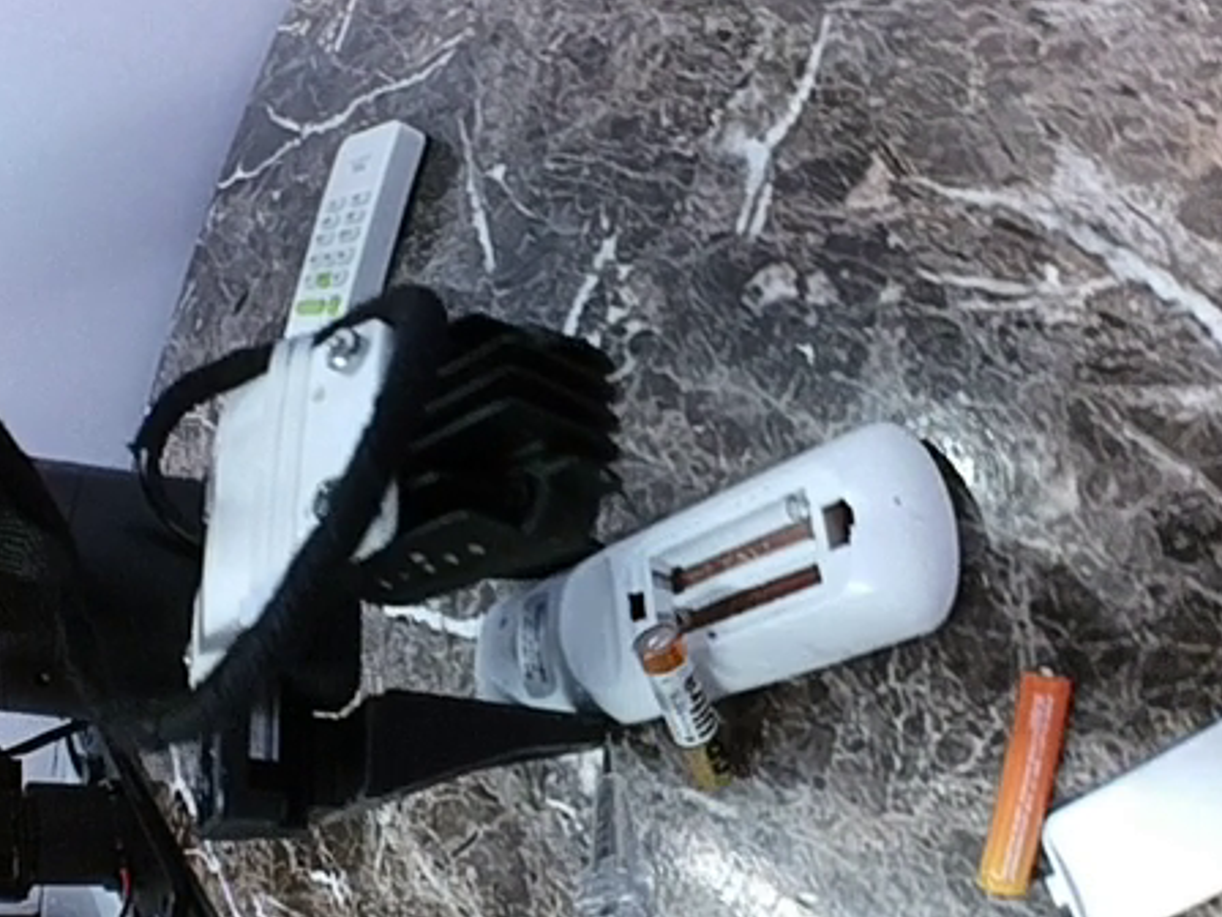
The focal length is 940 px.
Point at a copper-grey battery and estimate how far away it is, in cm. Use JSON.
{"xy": [691, 716], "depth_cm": 21.2}
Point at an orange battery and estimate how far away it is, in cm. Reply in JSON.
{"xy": [1043, 710], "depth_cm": 15.9}
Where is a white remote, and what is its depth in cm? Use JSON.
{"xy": [369, 189], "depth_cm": 36.0}
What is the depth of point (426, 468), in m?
0.126
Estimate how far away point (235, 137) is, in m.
0.558
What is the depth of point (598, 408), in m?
0.134
